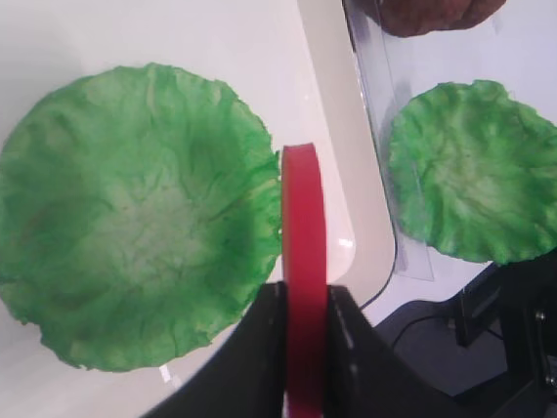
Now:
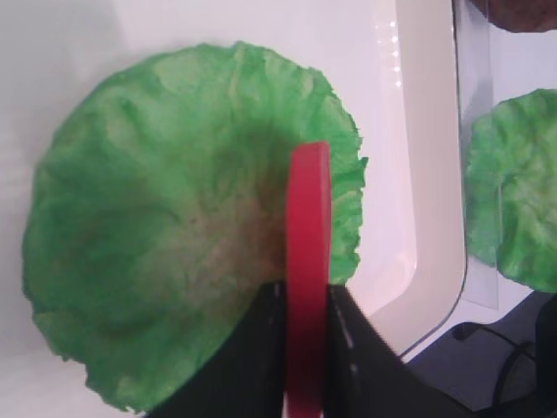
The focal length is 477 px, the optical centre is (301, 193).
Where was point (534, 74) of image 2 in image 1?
[452, 74]
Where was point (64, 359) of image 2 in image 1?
[23, 323]
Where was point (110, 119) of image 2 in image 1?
[47, 129]
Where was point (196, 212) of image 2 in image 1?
[128, 201]
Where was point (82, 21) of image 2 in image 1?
[23, 58]
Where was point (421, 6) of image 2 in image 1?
[322, 23]
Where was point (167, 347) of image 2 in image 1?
[114, 314]
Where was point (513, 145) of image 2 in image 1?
[427, 134]
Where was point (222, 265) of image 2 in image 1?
[156, 244]
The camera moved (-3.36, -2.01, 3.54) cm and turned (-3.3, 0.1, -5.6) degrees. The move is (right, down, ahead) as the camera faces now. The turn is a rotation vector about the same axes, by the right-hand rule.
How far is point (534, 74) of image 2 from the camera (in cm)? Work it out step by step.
Same point in image 1: (452, 74)
Lens distortion: small
With the camera's turn undone = (452, 74) rotated by (3.3, -0.1, 5.6) degrees = (466, 60)
Shift in x = 466 − 534 = -68 px
Pixels from centre = 466 − 301 = 165 px
Depth = (focal length × move right − pixels from centre × move ahead) / shift = (477 × (-3.36) − 165 × 3.54) / (-68) = (-1602.72 − 584.1) / (-68) = -2186.82 / (-68) = 32.2 cm
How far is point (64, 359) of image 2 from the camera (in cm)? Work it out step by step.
Same point in image 1: (23, 323)
Lens distortion: small
With the camera's turn undone = (23, 323) rotated by (3.3, -0.1, 5.6) degrees = (15, 267)
Shift in y = 267 − 359 = -92 px
Pixels from centre = 267 − 193 = 74 px
Depth = (focal length × move down − pixels from centre × move ahead) / shift = (477 × (-2.01) − 74 × 3.54) / (-92) = (-958.77 − 261.96) / (-92) = -1220.73 / (-92) = 13.3 cm
